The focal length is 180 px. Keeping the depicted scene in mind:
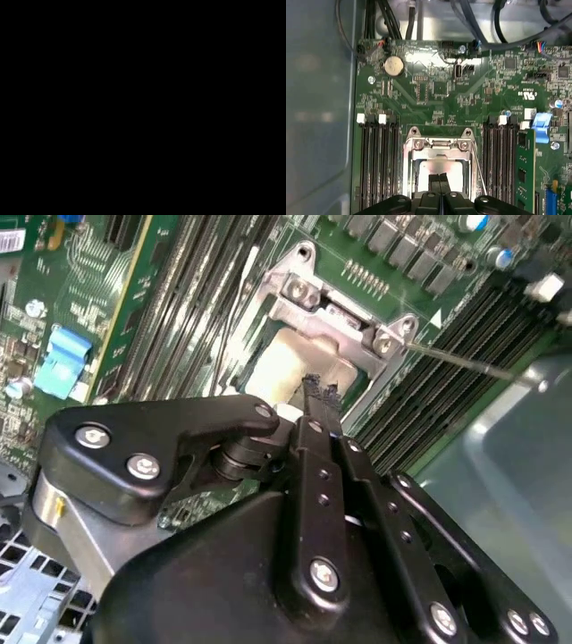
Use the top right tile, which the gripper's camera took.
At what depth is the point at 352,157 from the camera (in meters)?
0.180

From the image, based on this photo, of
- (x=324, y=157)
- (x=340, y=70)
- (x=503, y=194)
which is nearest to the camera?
(x=324, y=157)

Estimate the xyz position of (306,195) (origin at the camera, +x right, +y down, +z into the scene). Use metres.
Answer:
(-0.080, 0.057, 0.116)

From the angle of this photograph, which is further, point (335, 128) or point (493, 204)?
point (335, 128)

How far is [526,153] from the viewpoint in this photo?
160mm

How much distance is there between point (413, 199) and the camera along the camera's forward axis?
10.9 cm

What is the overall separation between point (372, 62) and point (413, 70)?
44mm

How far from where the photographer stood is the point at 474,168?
180 mm

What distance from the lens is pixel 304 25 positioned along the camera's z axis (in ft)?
0.361

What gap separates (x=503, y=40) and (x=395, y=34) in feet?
0.392

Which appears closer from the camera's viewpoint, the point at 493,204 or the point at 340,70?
the point at 493,204

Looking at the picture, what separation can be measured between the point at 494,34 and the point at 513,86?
0.064 metres

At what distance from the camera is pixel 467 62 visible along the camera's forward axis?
187 mm

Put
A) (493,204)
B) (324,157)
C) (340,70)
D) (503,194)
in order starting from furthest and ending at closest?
(503,194), (340,70), (324,157), (493,204)

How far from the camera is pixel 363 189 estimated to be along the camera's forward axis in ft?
0.586

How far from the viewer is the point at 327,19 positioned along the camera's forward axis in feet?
0.441

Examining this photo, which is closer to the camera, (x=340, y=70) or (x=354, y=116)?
(x=340, y=70)

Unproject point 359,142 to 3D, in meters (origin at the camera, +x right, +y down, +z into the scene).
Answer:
(-0.069, 0.034, 0.180)

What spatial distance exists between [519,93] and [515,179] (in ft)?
0.287

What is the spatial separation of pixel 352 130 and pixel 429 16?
0.501 feet

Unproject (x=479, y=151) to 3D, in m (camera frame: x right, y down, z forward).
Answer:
(0.053, 0.043, 0.181)

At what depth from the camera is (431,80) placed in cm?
18.6

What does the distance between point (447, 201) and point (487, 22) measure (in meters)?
0.191
